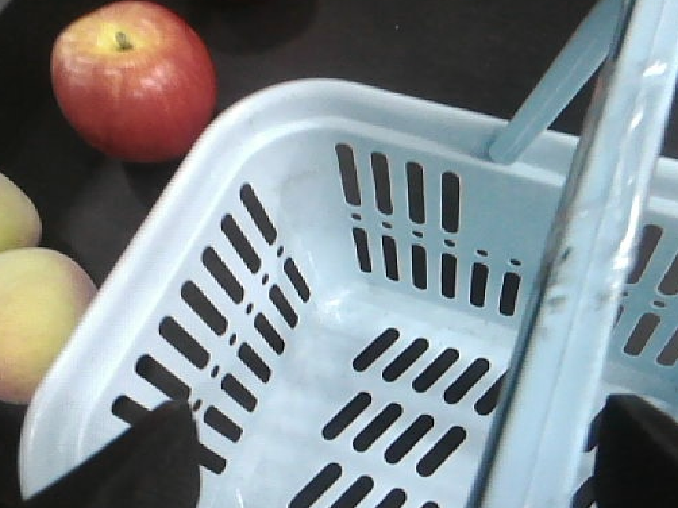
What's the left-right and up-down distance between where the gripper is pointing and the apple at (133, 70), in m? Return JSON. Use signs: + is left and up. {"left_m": 0.152, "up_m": 0.037}
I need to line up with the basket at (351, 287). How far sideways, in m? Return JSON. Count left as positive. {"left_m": 0.023}
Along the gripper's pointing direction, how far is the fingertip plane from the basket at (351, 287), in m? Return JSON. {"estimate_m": 0.261}
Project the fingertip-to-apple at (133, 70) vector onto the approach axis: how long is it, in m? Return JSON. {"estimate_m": 0.317}
